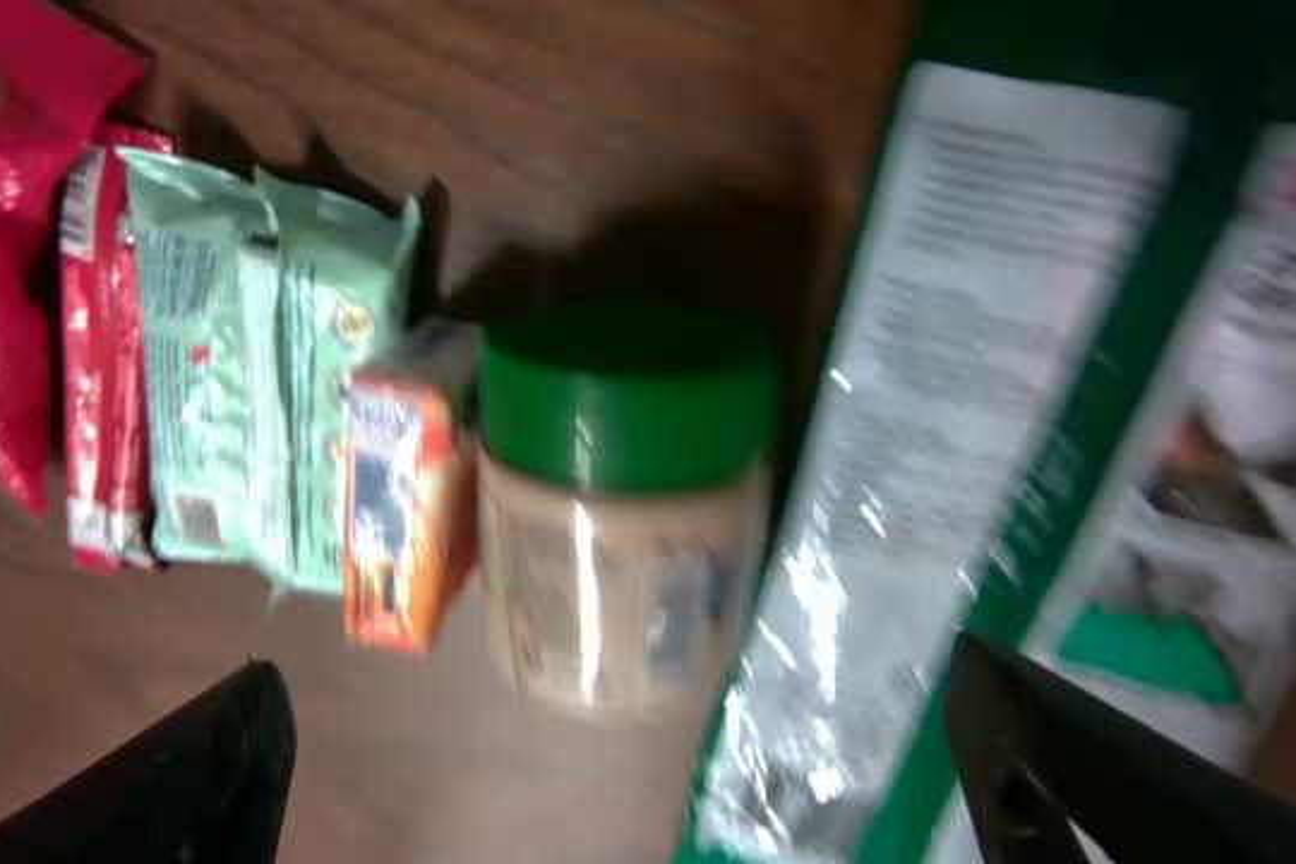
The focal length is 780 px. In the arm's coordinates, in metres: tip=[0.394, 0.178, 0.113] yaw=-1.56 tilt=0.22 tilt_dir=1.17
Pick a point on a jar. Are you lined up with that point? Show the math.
Jar: at (630, 387)
Going straight down, the gripper lands at: (663, 502)
Gap right in the picture ≈ -0.007 m
Gap up in the picture ≈ 0.023 m
Picture right, in the arm's axes = (cos(yaw), sin(yaw)) = (cos(-1.56), sin(-1.56)) = (0.011, -1.000)
Picture up, in the arm's axes = (-sin(yaw), cos(yaw)) = (1.000, 0.011)
Move = gap right * picture right + gap up * picture up = -0.007 * (0.011, -1.000) + 0.023 * (1.000, 0.011) = (0.023, 0.007) m
Goal = tip + move = (0.394, 0.178) + (0.023, 0.007) = (0.417, 0.185) m
Distance to move = sqrt(0.023^2 + 0.007^2) = 0.024 m
Lined up (within 0.02 m)? 0.024 >= 0.02, so no
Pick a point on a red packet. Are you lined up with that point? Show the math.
Red packet: at (102, 296)
Going straight down, the gripper lands at: (663, 502)
Gap right in the picture ≈ -0.176 m
Gap up in the picture ≈ 0.025 m
Picture right, in the arm's axes = (cos(yaw), sin(yaw)) = (cos(-1.56), sin(-1.56)) = (0.011, -1.000)
Picture up, in the arm's axes = (-sin(yaw), cos(yaw)) = (1.000, 0.011)
Move = gap right * picture right + gap up * picture up = -0.176 * (0.011, -1.000) + 0.025 * (1.000, 0.011) = (0.023, 0.176) m
Goal = tip + move = (0.394, 0.178) + (0.023, 0.176) = (0.417, 0.354) m
Distance to move = sqrt(0.023^2 + 0.176^2) = 0.177 m
Lined up (within 0.02 m)? 0.177 >= 0.02, so no
